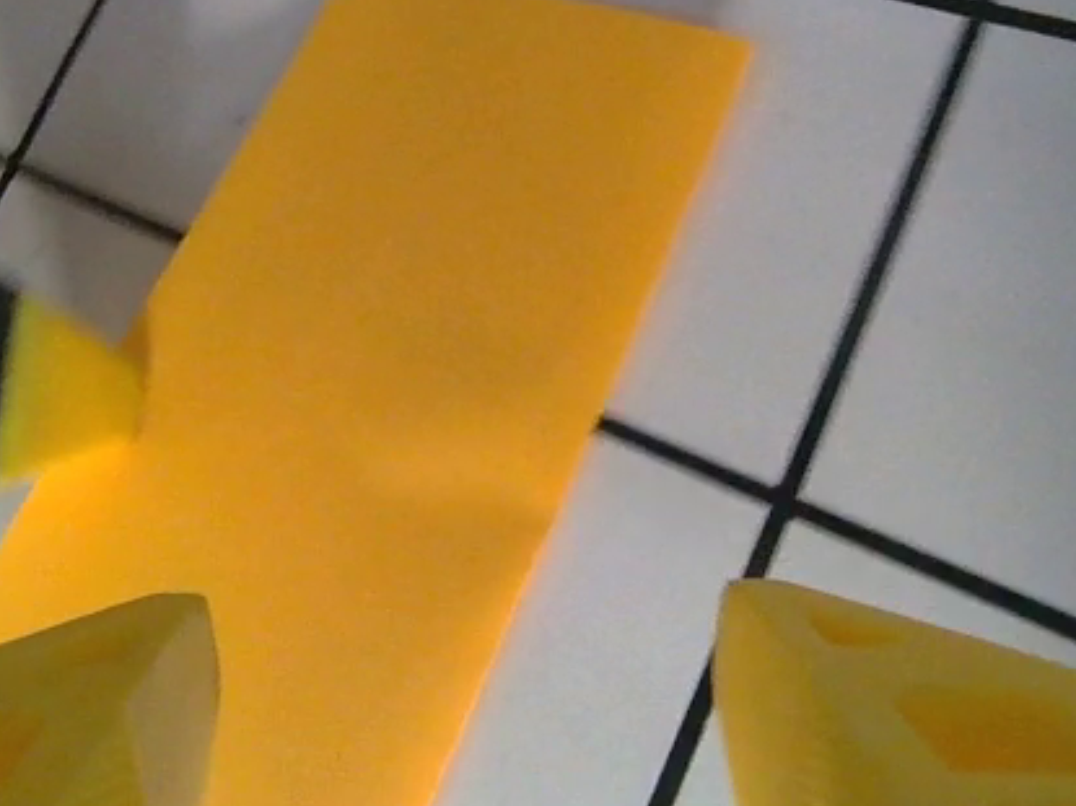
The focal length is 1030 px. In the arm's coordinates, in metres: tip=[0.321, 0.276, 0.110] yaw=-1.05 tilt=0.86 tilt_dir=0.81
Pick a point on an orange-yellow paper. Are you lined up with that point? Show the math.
Orange-yellow paper: pixel (390, 320)
Going straight down, the gripper lands at: (638, 637)
Gap right in the image: about -0.046 m
Gap up in the image: about 0.063 m
Image right, in the arm's axes = (cos(yaw), sin(yaw)) = (cos(-1.05), sin(-1.05)) = (0.498, -0.867)
Image up, in the arm's axes = (-sin(yaw), cos(yaw)) = (0.867, 0.498)
Move = gap right * image right + gap up * image up = -0.046 * (0.498, -0.867) + 0.063 * (0.867, 0.498) = (0.032, 0.071) m
New position = tip + move = (0.321, 0.276) + (0.032, 0.071) = (0.353, 0.347) m
Distance to move = sqrt(0.032^2 + 0.071^2) = 0.078 m
Lined up (within 0.02 m)? 0.078 >= 0.02, so no
